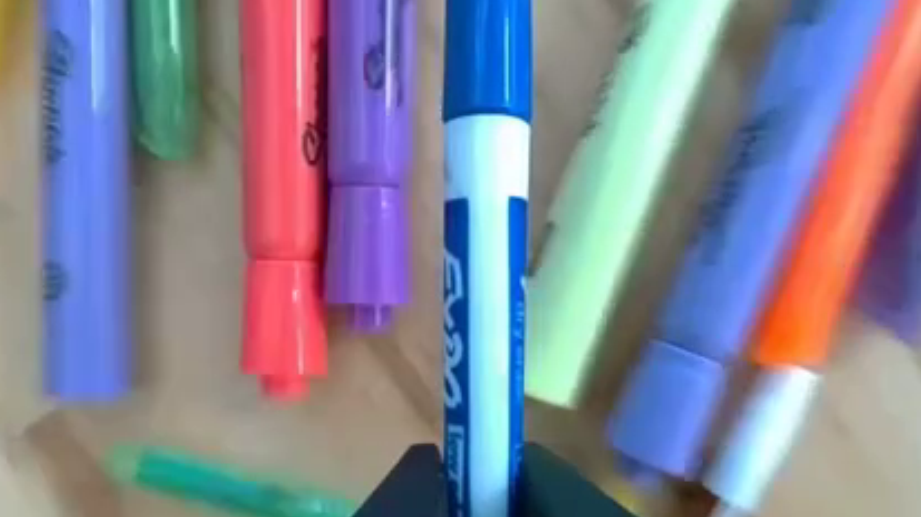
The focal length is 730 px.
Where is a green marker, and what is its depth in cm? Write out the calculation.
Pixel: (609, 188)
Edges: (576, 147), (661, 180)
Size in the image = √((661 − 576)² + (180 − 147)²) = 91 px
True size ≈ 1.7 cm
Distance from the camera = focal length × true size ÷ size in the image = 730 × 1.7 ÷ 91 = 13.6 cm
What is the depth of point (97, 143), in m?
0.146
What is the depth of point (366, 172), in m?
0.142
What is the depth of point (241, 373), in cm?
16.3
